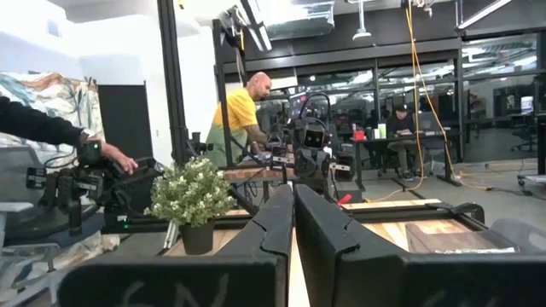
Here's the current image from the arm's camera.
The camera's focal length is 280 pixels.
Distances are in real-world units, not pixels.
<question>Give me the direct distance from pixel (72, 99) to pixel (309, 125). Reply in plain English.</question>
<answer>The estimated distance from pixel (309, 125) to pixel (72, 99) is 2.90 m.</answer>
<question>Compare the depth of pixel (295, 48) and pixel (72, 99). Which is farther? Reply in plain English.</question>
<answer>Ranking pixel (295, 48) and pixel (72, 99) by depth, the farther comes out as pixel (295, 48).</answer>
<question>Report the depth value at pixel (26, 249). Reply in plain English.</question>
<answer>Pixel (26, 249) is at a depth of 1.75 m.</answer>
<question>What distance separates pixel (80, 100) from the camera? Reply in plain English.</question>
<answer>Pixel (80, 100) lies at roughly 2.78 m from the camera.</answer>
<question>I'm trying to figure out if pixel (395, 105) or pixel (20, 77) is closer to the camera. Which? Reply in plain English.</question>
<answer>From the camera's viewpoint, the closer of pixel (395, 105) and pixel (20, 77) is pixel (20, 77).</answer>
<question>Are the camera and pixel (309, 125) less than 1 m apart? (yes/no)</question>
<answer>yes</answer>
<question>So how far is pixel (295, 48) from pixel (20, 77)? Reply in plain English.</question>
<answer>Measured point to point, pixel (295, 48) and pixel (20, 77) are 3.57 m apart.</answer>
